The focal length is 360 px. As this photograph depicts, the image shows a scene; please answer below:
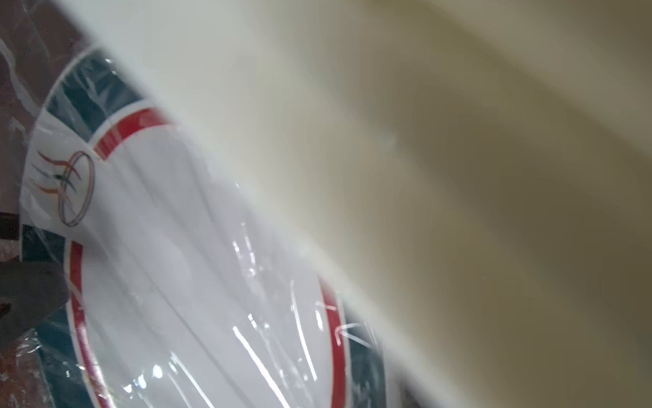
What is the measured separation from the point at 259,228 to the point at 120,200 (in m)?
0.07

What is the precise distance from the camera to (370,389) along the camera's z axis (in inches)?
3.86

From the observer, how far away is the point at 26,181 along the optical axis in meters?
0.19

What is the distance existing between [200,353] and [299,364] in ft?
0.15

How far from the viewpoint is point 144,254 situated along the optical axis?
0.15 meters

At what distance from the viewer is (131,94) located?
0.483 feet

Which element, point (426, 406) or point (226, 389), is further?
point (226, 389)

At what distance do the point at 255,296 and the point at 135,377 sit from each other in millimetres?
79

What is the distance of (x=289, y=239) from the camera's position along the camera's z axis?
117mm

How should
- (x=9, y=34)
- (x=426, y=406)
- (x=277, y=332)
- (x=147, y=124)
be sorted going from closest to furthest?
1. (x=426, y=406)
2. (x=277, y=332)
3. (x=147, y=124)
4. (x=9, y=34)

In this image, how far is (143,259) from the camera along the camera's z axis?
0.497 ft

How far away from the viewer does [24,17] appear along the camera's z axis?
203 millimetres

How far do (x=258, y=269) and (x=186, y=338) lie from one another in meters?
0.05

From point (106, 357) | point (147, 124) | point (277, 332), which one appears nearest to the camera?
point (277, 332)

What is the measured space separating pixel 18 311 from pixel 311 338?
0.359 feet

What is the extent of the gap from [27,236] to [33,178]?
27mm

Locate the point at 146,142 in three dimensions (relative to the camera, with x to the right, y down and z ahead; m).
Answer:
(-0.062, -0.020, 0.143)

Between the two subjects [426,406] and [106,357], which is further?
[106,357]

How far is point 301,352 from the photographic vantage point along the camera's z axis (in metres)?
0.11

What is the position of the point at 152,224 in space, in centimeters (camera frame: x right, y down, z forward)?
(-6.2, 0.8, 14.6)

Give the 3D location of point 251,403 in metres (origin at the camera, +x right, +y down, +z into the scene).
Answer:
(-0.024, 0.063, 0.124)

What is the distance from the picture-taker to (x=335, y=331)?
0.336ft
